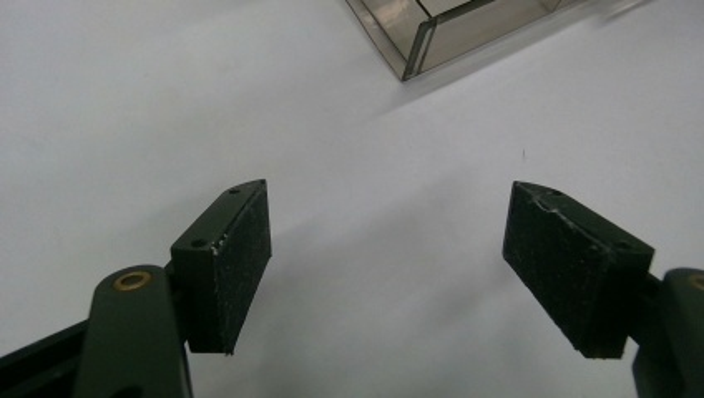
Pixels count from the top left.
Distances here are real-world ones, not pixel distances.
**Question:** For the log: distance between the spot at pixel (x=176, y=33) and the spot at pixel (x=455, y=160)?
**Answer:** My estimate is 12.7 cm.

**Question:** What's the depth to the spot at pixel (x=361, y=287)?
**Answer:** Looks like 11.9 cm.

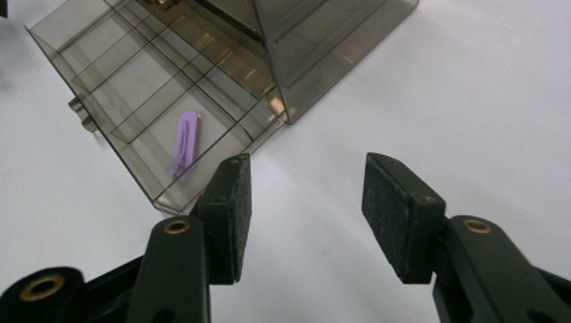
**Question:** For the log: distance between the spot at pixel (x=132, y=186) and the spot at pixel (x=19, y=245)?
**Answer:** My estimate is 8.4 cm.

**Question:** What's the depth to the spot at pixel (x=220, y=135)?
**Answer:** Looks like 20.0 cm.

